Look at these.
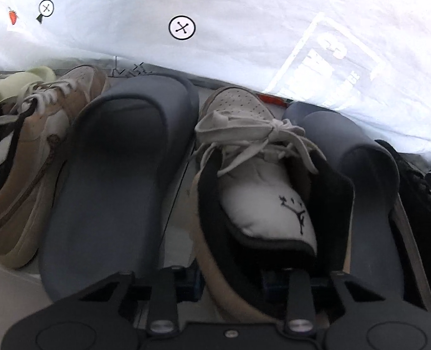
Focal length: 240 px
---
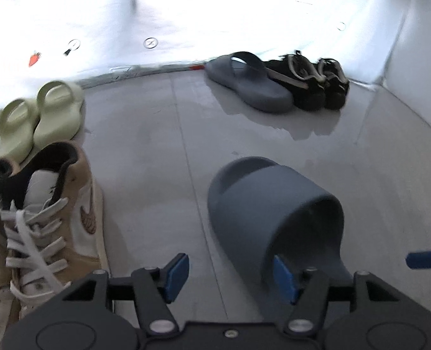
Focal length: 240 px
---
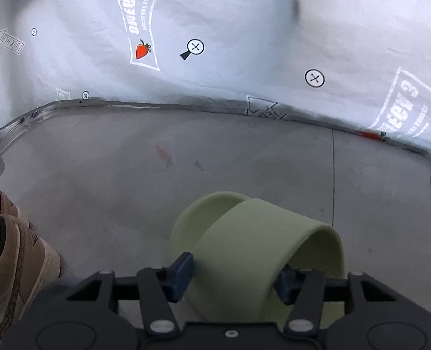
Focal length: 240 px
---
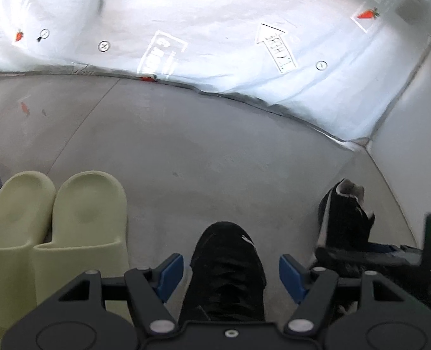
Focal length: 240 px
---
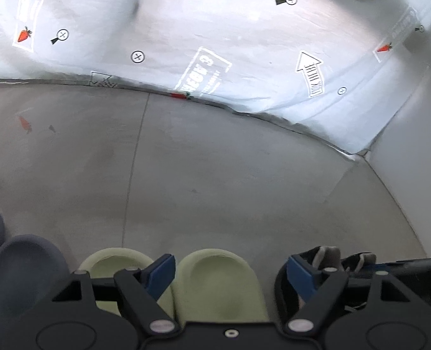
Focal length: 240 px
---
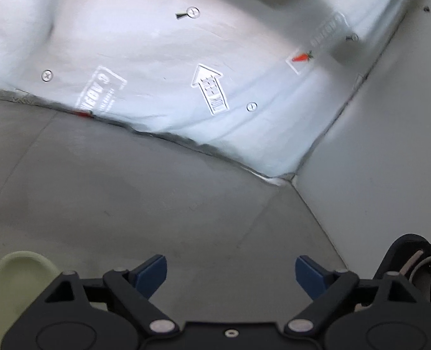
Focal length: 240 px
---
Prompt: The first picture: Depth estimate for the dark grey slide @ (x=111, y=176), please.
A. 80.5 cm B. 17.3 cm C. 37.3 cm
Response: B

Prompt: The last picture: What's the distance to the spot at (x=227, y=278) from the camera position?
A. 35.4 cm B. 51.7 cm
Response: A

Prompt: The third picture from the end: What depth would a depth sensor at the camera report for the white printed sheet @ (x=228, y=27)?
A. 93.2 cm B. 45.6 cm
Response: B

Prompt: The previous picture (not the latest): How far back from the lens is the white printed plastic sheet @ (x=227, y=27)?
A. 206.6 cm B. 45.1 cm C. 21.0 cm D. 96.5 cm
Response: B

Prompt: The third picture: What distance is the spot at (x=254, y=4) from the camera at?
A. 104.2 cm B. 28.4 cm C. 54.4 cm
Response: B

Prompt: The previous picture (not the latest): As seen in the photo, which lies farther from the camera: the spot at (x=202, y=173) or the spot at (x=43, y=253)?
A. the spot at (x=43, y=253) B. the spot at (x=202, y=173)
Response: B

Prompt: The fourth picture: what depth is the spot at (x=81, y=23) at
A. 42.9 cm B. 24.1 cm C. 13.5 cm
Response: A

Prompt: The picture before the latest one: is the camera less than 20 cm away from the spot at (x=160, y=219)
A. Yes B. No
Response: B

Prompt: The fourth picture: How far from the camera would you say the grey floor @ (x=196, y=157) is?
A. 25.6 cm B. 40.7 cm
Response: B

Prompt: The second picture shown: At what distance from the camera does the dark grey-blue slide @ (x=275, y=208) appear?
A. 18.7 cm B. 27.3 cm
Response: A

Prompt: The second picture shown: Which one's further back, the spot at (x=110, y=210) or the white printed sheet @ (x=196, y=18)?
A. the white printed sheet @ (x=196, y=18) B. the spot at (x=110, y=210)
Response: A

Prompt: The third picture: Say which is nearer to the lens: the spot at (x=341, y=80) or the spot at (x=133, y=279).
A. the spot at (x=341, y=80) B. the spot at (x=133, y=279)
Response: B

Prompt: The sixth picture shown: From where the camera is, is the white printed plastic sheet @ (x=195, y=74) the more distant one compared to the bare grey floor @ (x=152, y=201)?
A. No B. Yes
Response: B

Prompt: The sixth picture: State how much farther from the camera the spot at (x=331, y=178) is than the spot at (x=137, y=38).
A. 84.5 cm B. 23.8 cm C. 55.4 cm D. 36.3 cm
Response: B

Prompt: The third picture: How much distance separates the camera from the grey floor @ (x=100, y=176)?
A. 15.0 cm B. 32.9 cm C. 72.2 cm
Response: B

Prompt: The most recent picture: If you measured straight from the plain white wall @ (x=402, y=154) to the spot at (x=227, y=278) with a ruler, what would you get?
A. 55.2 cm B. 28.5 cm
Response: A

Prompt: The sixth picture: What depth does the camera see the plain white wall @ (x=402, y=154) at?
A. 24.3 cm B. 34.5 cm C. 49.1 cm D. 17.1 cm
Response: C

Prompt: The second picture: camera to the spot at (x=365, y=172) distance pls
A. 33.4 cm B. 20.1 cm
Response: A

